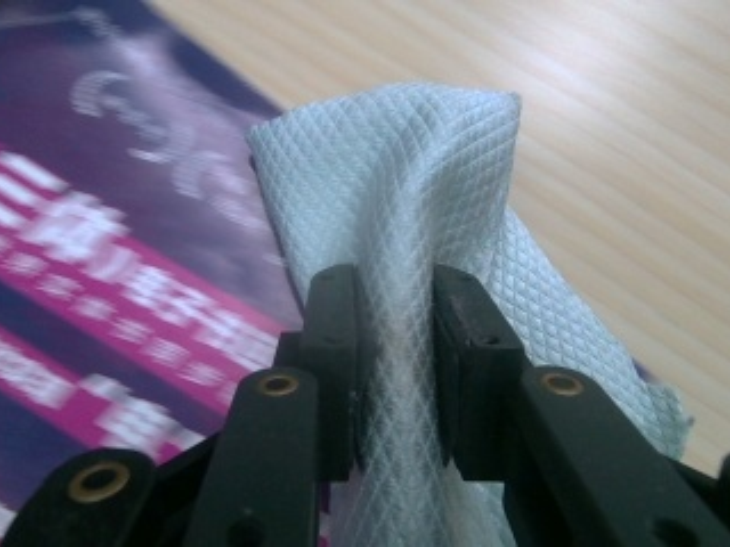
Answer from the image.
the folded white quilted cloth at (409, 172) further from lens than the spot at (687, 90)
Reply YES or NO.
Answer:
NO.
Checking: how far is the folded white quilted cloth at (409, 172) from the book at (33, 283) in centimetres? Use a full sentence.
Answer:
The book at (33, 283) lies at a distance from the folded white quilted cloth at (409, 172) of about 8.7 cm.
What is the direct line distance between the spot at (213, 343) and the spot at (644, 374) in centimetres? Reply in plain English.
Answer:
Straight-line distance, the spot at (213, 343) to the spot at (644, 374): 10.4 cm.
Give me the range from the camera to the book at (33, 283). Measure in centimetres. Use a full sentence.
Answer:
From the lens, the book at (33, 283) is about 10.8 cm away.
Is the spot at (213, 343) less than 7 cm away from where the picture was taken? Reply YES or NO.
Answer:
NO.
